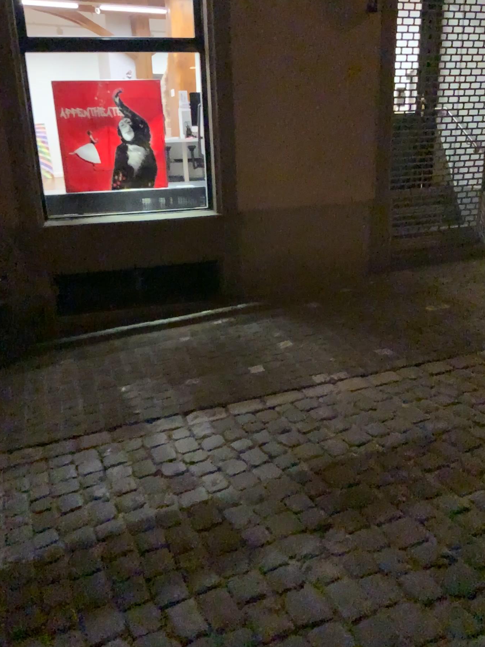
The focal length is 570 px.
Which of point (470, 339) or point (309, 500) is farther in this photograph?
point (470, 339)

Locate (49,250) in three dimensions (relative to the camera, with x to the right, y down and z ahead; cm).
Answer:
(-159, -59, 468)

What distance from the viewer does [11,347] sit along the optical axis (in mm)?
4285

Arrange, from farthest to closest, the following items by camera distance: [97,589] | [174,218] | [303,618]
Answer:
[174,218] > [97,589] > [303,618]

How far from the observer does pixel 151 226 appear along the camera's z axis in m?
4.94

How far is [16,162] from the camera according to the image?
4417 mm

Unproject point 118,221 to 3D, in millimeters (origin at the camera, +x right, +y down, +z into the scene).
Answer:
(-1043, -860, 4814)

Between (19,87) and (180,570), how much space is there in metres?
3.81

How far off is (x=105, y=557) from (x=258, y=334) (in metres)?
2.46

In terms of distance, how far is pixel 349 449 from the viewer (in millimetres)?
2791

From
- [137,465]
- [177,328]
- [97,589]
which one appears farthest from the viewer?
[177,328]

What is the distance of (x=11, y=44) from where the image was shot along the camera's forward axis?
4.26 metres

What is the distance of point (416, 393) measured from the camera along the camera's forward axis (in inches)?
132

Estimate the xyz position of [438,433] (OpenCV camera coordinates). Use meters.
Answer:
(0.97, 0.55, 2.85)

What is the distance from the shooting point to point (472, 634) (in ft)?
5.55

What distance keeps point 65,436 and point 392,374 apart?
6.61 ft

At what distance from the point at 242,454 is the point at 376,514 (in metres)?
0.79

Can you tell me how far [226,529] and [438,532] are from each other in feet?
2.64

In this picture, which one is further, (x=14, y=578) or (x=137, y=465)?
(x=137, y=465)

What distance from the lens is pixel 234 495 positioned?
250 cm

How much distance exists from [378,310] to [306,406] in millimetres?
1630

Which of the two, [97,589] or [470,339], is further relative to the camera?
[470,339]

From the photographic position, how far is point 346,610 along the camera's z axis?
182cm
